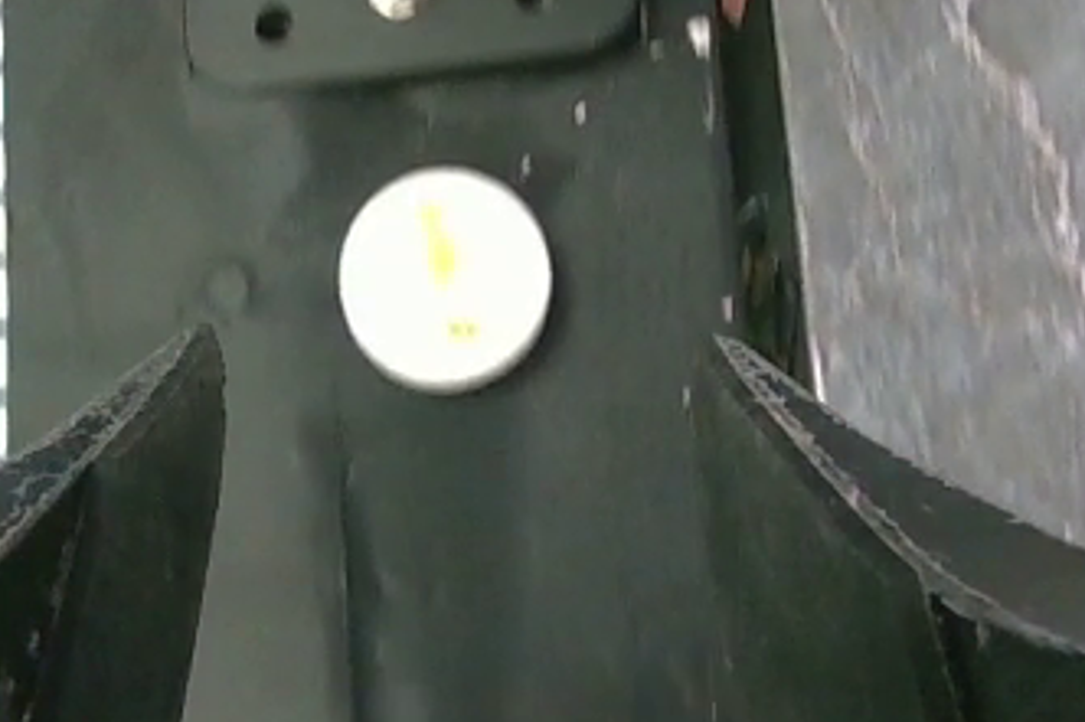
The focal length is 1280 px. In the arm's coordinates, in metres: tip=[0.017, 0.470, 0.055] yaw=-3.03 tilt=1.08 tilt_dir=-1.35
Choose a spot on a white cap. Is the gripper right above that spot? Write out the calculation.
White cap: at (449, 266)
Going straight down, the gripper lands at: (510, 390)
Offset right in the image ≈ -0.008 m
Offset up in the image ≈ 0.018 m
Image right, in the arm's axes = (cos(yaw), sin(yaw)) = (cos(-3.03), sin(-3.03)) = (-0.994, -0.111)
Image up, in the arm's axes = (-sin(yaw), cos(yaw)) = (0.111, -0.994)
Move = offset right × image right + offset up × image up = -0.008 × (-0.994, -0.111) + 0.018 × (0.111, -0.994) = (0.010, -0.017) m
New position = tip + move = (0.017, 0.470) + (0.010, -0.017) = (0.027, 0.453) m
Length of the move = √(0.010² + (-0.017)²) = 0.01972 m
Lined up (within 0.02 m)? 0.01972 < 0.02, so yes
